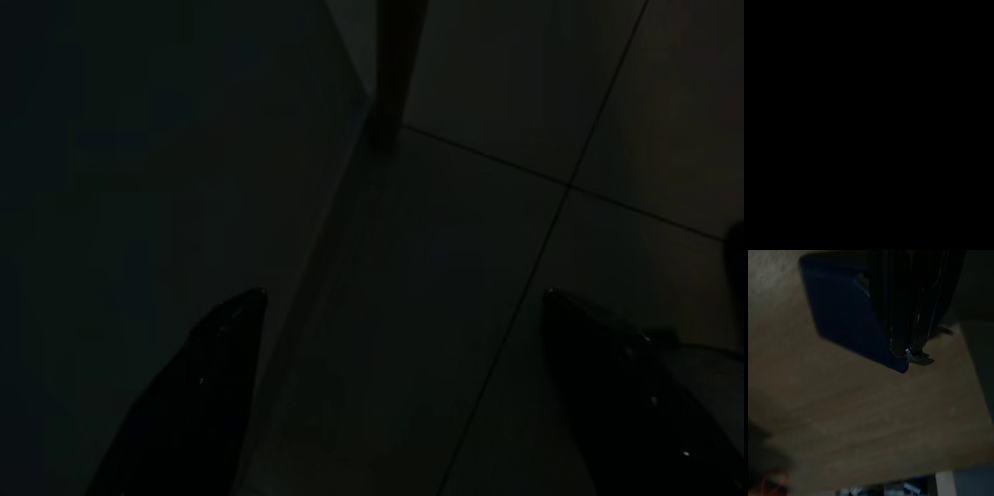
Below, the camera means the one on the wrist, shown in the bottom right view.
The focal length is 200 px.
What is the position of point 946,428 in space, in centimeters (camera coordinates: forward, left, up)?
(30.7, -11.7, -8.6)

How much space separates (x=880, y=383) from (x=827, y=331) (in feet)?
0.312

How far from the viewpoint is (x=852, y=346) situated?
19.4cm

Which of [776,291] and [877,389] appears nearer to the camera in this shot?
[776,291]

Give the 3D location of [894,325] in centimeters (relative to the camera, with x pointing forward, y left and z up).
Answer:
(7.7, -0.9, 1.8)

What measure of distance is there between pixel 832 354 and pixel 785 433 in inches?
8.11

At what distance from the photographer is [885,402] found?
279mm

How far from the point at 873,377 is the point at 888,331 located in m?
0.172

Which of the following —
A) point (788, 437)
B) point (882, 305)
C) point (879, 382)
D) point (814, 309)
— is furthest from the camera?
point (788, 437)

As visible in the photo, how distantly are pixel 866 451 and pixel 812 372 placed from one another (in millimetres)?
198

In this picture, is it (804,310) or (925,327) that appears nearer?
(925,327)

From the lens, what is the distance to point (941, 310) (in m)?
0.073

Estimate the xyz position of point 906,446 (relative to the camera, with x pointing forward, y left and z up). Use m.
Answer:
(0.352, -0.062, -0.129)

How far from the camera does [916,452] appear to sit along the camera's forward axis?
362 millimetres

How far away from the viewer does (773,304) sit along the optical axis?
20.1 cm

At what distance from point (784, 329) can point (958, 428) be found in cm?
27.2

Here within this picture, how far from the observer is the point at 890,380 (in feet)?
0.823

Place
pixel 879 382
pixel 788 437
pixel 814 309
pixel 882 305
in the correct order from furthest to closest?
pixel 788 437
pixel 879 382
pixel 814 309
pixel 882 305

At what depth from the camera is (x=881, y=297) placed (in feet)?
0.232

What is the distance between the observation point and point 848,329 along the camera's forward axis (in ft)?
0.581

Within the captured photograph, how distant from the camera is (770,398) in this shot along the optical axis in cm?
30.0

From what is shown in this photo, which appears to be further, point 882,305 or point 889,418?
point 889,418

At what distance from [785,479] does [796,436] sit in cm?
21.3
